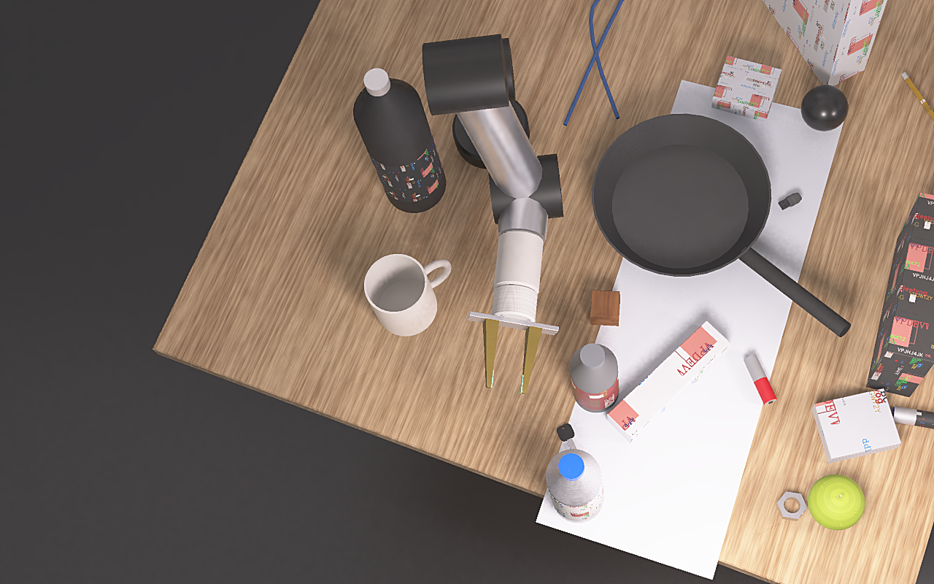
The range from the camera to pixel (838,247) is 1.81m.
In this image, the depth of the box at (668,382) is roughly 1.73m.
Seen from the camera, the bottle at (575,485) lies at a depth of 1.58m.
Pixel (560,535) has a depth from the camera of 2.60m.
